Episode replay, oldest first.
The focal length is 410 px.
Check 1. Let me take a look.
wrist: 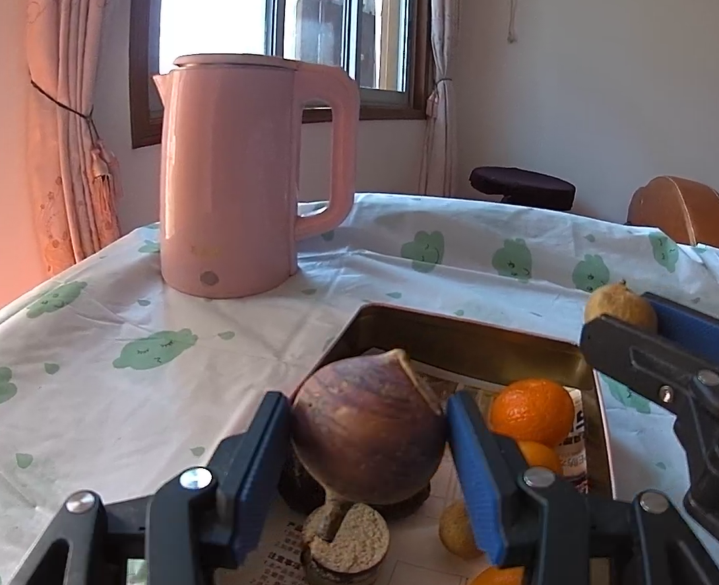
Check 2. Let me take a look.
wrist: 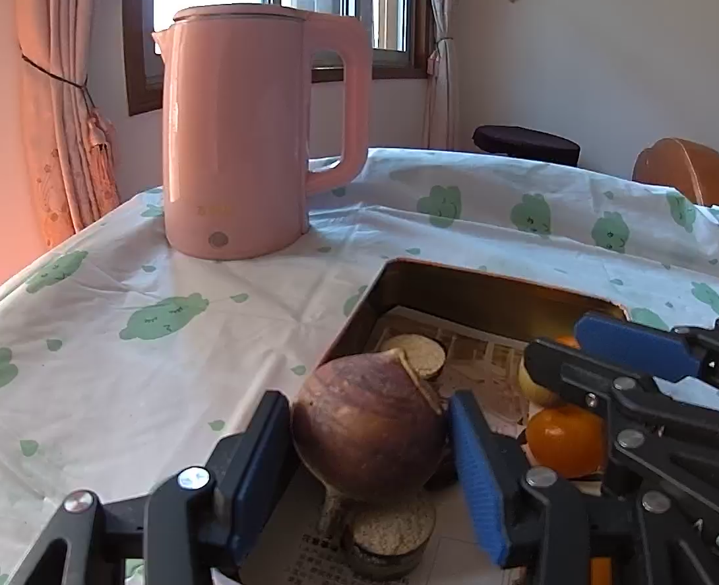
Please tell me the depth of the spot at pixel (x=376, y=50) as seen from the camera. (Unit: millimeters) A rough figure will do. ~1780 mm
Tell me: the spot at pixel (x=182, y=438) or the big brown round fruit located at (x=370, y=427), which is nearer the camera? The big brown round fruit located at (x=370, y=427)
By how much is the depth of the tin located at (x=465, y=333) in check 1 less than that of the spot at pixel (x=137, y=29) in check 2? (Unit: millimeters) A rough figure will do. 491 mm
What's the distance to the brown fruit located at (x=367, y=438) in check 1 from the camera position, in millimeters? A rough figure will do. ~102 mm
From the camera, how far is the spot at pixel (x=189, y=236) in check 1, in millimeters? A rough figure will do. ~333 mm
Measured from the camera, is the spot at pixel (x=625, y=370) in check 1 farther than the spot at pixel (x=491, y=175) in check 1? No
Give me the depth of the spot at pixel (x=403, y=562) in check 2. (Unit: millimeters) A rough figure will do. ~113 mm
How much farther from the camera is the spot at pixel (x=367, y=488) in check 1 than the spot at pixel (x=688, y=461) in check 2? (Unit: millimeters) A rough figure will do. 36 mm
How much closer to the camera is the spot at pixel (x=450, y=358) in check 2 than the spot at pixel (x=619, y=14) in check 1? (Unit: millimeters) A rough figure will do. 1388 mm
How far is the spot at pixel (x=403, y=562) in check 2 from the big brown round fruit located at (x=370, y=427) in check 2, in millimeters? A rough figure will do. ~57 mm
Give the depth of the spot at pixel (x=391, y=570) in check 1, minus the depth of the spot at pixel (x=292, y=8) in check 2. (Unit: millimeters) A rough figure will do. -121 mm
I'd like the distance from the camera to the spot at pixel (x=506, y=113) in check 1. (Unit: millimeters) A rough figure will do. ~2262 mm
